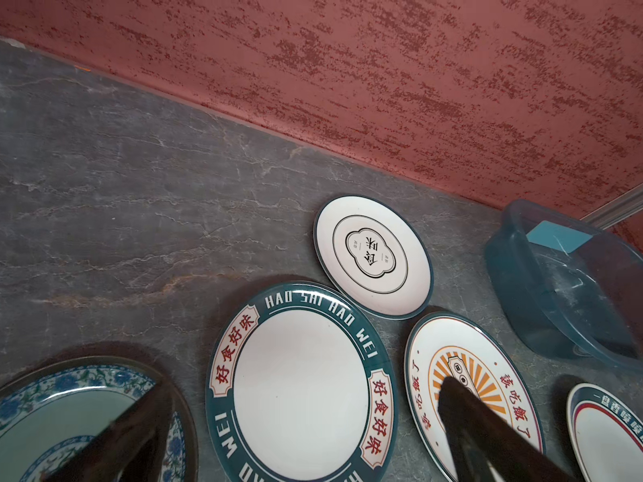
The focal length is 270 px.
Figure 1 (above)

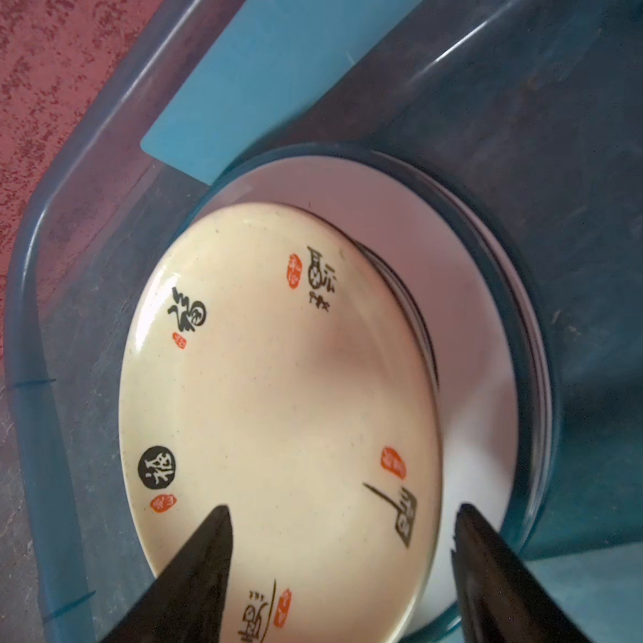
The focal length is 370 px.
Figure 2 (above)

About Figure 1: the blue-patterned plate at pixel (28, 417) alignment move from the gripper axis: 18.5 centimetres to the left, then 9.3 centimetres down.
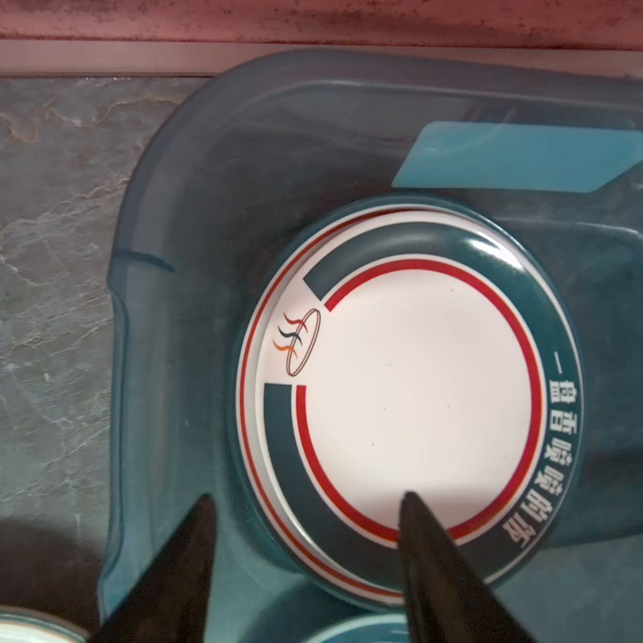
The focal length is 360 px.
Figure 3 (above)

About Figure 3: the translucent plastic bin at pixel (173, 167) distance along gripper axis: 6.8 centimetres.
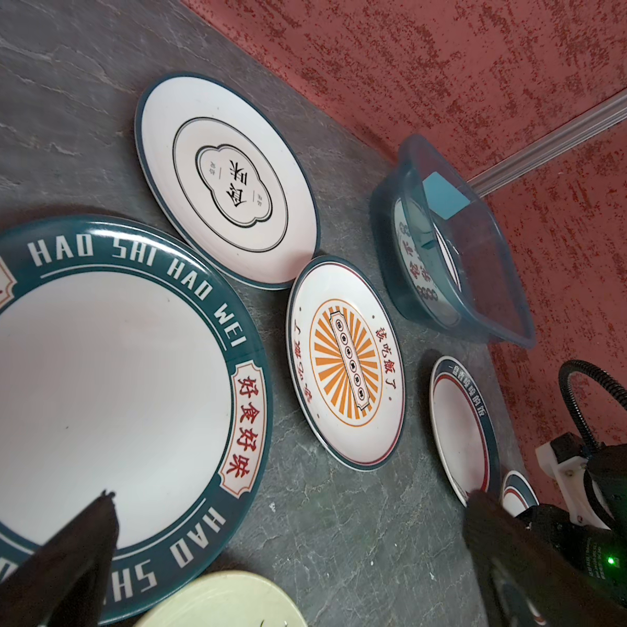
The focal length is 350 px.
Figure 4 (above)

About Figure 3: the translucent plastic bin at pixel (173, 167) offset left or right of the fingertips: 4.2 centimetres to the left.
